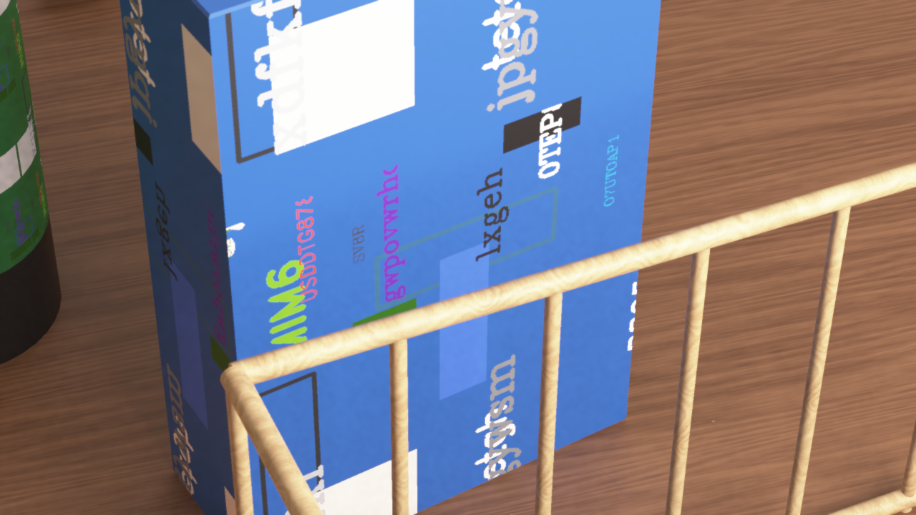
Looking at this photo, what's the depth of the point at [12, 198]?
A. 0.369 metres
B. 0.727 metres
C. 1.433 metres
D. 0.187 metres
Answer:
B. 0.727 metres
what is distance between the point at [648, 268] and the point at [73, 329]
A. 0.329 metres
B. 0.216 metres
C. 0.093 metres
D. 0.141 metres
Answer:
B. 0.216 metres
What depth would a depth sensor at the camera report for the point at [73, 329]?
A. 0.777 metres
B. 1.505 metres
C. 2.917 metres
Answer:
A. 0.777 metres
